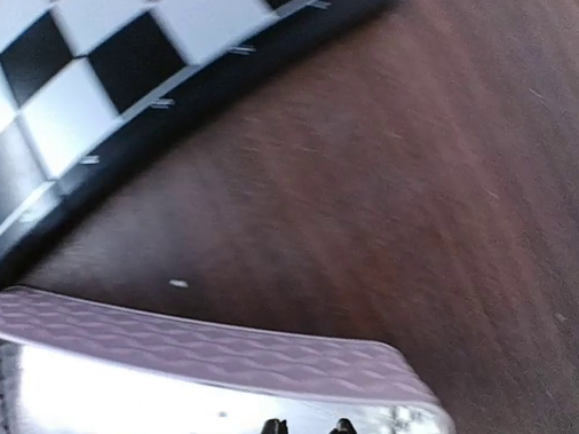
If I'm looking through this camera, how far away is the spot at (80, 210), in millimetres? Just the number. 126
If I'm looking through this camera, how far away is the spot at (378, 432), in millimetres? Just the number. 118
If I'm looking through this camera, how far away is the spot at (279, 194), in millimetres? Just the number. 138
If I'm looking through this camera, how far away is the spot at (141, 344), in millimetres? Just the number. 99
